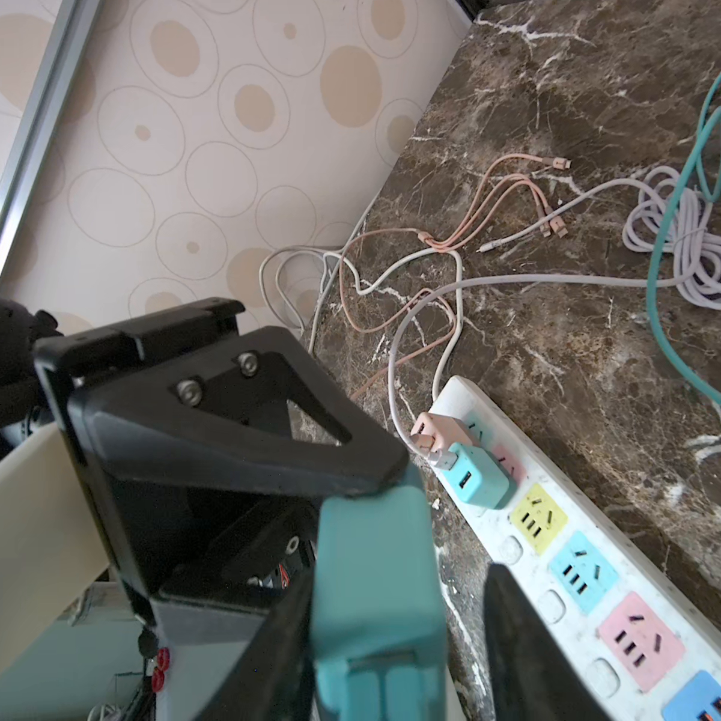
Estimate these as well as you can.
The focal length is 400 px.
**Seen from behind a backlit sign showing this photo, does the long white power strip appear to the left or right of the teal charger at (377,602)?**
left

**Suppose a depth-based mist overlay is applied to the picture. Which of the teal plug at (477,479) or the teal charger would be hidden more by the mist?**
the teal plug

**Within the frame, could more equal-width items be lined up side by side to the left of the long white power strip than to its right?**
yes

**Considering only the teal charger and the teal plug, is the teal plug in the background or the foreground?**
the background

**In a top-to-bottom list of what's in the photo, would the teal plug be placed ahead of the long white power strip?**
yes

